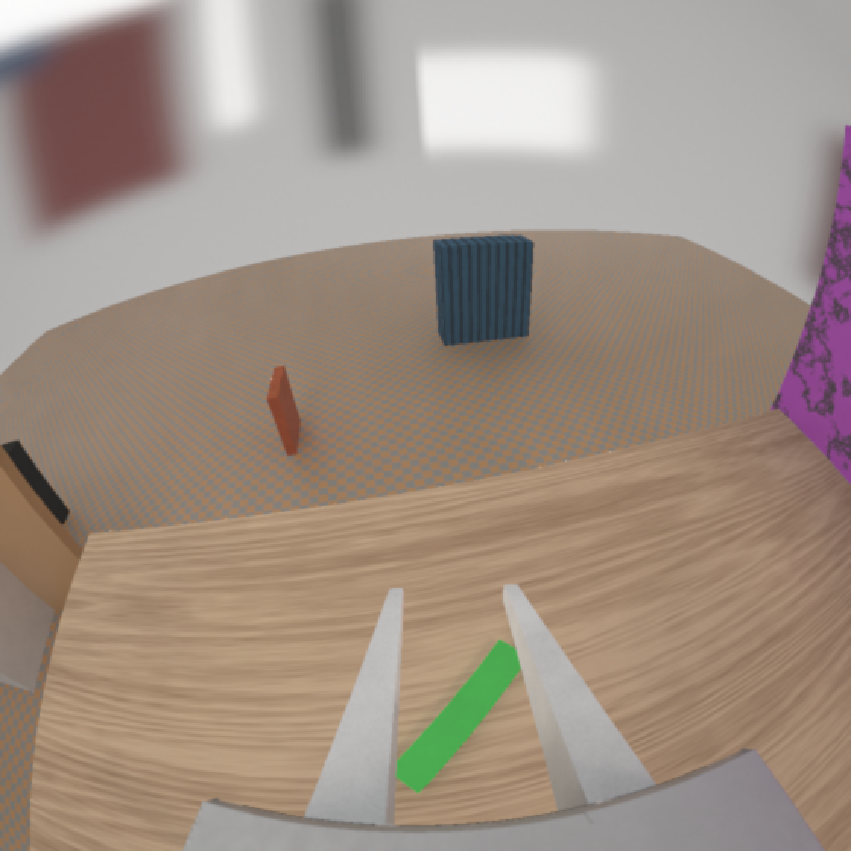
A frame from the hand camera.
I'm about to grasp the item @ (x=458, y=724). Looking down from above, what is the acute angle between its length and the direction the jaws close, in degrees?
50

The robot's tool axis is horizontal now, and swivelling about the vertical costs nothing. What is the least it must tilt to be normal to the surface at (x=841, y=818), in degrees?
90

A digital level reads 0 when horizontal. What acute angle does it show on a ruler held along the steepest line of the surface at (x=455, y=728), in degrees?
0

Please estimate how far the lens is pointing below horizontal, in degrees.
39

